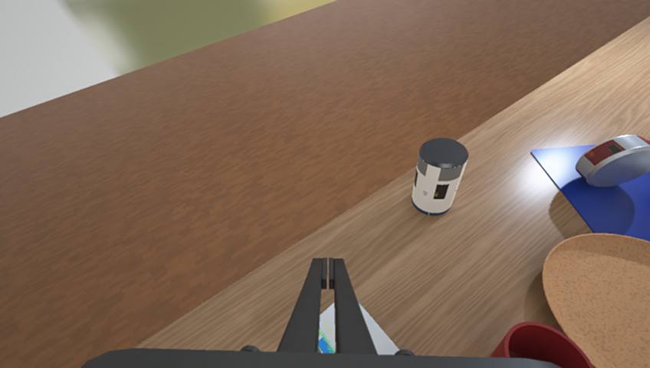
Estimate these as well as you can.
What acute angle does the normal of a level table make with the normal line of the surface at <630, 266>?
~0 degrees
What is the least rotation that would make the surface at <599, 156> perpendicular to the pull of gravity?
~61 degrees
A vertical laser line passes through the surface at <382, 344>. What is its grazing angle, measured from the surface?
~90 degrees
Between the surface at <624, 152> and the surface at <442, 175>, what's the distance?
~0.265 m
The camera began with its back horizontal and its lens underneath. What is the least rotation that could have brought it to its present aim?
~44 degrees
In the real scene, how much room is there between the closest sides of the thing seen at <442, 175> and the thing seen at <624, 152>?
~0.200 m
